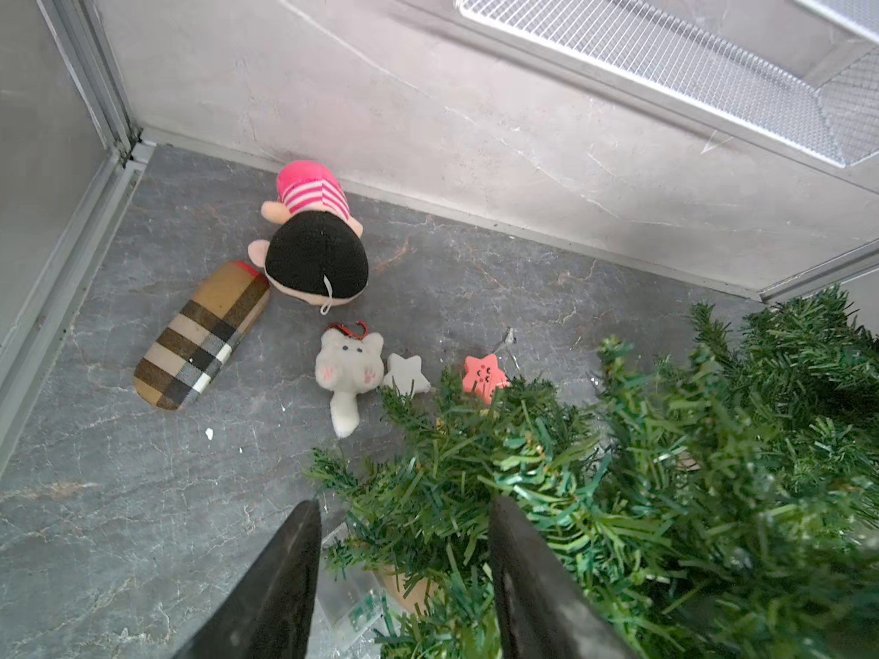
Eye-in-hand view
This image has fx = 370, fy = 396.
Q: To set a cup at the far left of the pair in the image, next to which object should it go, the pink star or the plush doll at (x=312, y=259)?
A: The plush doll
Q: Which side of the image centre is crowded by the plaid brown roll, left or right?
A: Left
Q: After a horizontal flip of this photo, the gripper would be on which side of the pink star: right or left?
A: Right
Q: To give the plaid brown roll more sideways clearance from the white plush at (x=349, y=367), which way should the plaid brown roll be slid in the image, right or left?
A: Left
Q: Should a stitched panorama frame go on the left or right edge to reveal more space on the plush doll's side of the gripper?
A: Left
